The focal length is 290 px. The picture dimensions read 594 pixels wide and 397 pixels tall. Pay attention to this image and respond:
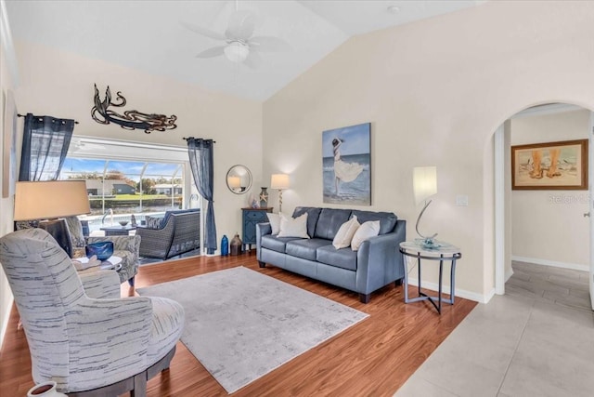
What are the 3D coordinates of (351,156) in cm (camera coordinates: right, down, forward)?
(84, -65, 451)

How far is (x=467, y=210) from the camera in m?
3.42

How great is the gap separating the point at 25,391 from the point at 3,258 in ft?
3.74

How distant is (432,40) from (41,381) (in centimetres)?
470

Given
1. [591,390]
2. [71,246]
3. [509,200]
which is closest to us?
[591,390]

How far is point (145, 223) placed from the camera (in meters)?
6.51

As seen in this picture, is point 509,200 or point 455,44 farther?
point 509,200

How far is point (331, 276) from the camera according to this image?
361 cm

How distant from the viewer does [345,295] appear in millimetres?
3523

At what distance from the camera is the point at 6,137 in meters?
2.51

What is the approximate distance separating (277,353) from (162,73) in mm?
4446

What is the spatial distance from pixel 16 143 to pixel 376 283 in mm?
4430

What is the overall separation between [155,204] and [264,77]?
4785mm

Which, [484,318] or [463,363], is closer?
[463,363]

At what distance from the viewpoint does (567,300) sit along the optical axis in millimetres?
3287

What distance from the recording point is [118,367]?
1.55 meters

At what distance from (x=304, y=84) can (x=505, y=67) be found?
3041mm

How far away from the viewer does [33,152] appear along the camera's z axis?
3.54 m

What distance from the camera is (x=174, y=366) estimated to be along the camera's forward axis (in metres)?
2.14

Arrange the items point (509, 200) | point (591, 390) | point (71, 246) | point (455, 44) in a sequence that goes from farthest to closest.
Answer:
point (509, 200), point (455, 44), point (71, 246), point (591, 390)

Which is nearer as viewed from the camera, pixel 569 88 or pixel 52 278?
pixel 52 278

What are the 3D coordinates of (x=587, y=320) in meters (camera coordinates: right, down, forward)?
(2.80, 1.17, 2.80)

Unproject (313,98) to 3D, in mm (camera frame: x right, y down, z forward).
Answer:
(285, -1760, 5102)
